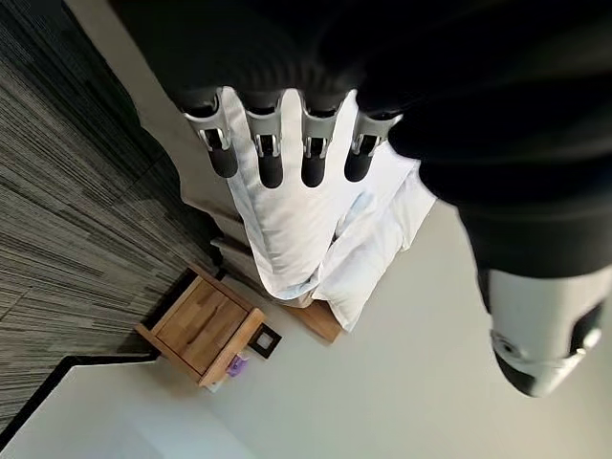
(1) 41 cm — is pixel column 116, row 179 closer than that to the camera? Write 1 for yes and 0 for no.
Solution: 0
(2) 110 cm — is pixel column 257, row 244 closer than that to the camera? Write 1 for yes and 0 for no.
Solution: 1
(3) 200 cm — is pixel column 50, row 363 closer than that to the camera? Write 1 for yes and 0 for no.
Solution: 1
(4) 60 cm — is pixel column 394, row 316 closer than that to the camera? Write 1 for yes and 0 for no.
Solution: 0
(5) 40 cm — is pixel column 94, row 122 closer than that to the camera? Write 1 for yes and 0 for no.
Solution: 0
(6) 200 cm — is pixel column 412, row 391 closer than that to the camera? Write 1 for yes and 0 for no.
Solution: 1
